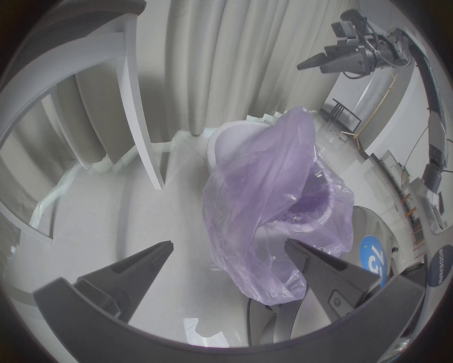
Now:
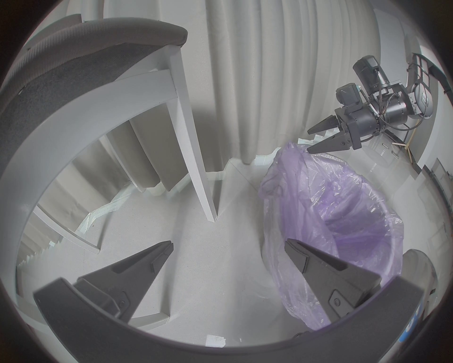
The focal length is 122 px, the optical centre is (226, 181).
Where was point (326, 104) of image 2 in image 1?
[278, 85]
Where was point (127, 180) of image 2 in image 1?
[72, 158]
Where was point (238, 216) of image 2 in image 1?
[186, 183]
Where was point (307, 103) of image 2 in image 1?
[258, 83]
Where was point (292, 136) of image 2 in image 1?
[242, 111]
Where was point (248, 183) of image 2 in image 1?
[196, 153]
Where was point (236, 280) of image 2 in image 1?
[187, 243]
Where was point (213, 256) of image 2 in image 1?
[163, 222]
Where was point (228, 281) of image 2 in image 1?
[180, 245]
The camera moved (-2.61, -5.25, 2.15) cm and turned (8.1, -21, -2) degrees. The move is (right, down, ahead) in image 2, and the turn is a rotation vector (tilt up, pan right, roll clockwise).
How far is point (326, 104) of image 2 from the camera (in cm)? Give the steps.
In image 1: (278, 85)
Lens distortion: too large to triangulate
Depth by eye ~ 54.9 cm
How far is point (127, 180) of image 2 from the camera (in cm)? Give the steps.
In image 1: (72, 158)
Lens distortion: too large to triangulate
Depth by eye ~ 47.5 cm
